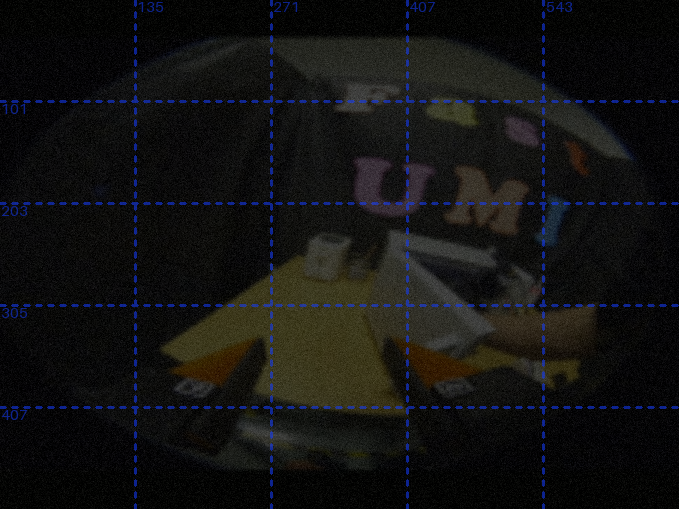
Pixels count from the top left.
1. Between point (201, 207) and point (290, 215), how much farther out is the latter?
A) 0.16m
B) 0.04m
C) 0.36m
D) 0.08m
C) 0.36m
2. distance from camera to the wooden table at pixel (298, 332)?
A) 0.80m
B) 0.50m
B) 0.50m
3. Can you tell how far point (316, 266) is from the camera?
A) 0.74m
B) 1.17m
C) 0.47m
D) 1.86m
A) 0.74m
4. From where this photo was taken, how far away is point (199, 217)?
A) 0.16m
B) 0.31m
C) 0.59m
C) 0.59m
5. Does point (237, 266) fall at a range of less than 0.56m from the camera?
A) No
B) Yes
A) No
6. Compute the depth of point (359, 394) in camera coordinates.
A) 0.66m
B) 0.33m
B) 0.33m
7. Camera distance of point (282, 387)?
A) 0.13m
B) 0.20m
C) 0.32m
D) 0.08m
C) 0.32m
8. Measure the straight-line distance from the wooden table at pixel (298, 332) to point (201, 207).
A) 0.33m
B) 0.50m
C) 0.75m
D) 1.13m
B) 0.50m
